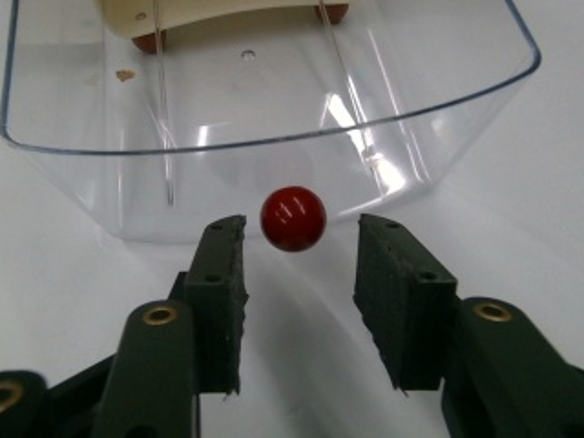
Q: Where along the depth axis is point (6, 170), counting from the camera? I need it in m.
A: 0.16 m
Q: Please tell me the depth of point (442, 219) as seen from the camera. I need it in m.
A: 0.14 m
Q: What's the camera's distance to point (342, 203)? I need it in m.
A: 0.13 m
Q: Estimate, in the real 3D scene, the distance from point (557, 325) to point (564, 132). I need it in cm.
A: 9 cm
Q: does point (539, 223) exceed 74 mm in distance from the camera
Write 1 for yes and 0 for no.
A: 1
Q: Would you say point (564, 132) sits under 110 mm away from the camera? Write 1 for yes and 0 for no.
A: 0
